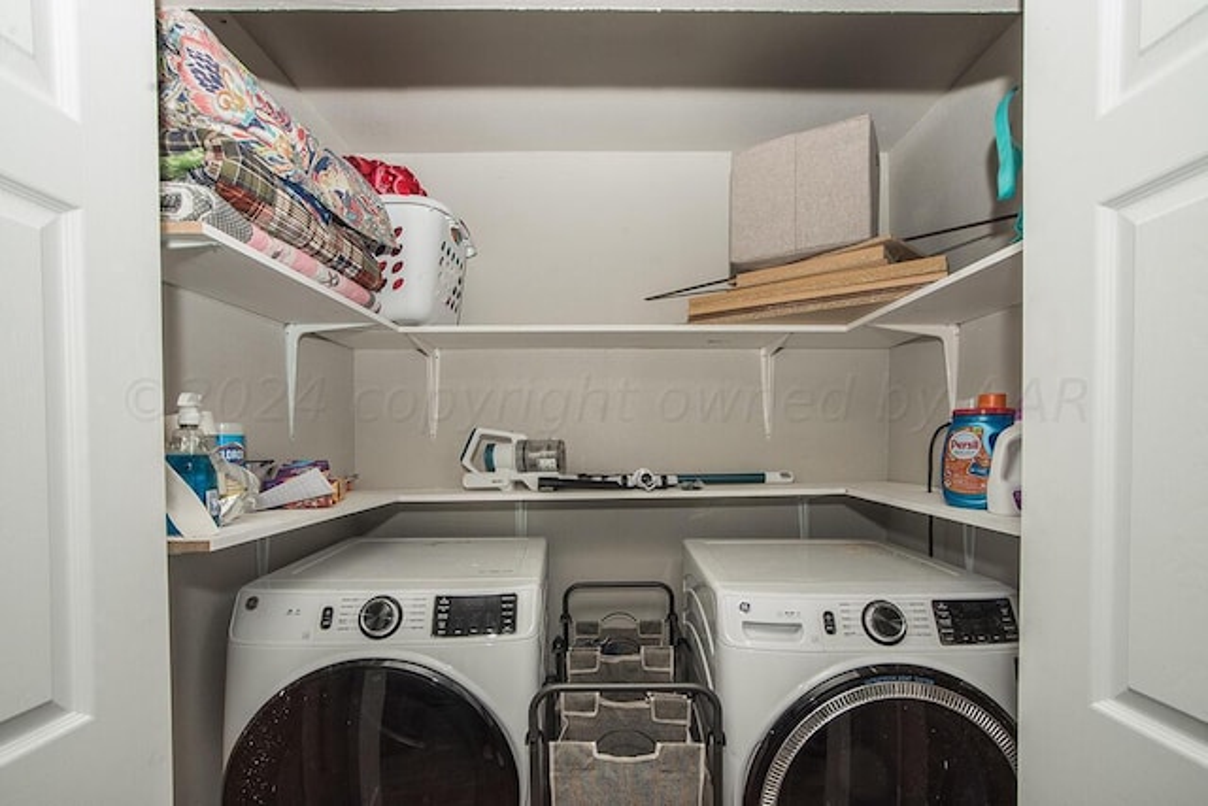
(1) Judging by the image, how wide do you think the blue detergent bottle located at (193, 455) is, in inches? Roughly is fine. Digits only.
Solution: 4
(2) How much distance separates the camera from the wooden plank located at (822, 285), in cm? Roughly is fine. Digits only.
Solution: 207
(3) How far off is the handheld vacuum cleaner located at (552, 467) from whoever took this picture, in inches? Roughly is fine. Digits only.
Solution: 95
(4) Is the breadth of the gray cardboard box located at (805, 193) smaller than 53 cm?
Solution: yes
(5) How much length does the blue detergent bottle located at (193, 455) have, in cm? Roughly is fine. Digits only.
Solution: 26
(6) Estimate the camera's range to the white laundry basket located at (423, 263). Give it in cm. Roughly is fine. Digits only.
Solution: 216
